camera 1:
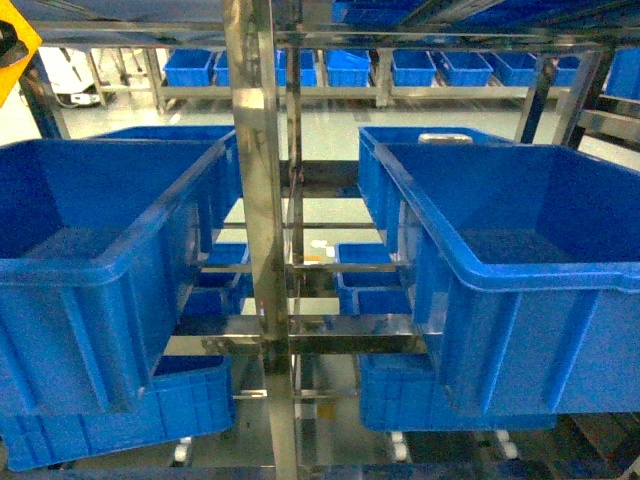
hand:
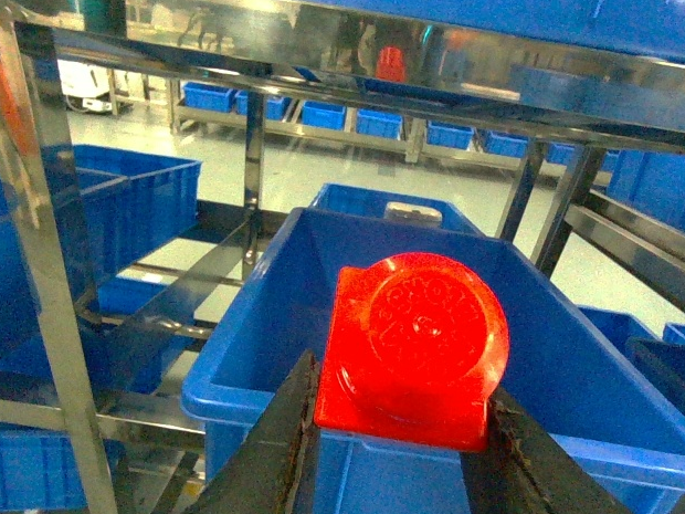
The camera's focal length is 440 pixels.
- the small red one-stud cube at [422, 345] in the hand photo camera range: 74 millimetres
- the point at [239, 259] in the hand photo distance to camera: 1062 millimetres
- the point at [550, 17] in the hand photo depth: 301 millimetres
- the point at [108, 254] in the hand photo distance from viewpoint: 749 millimetres
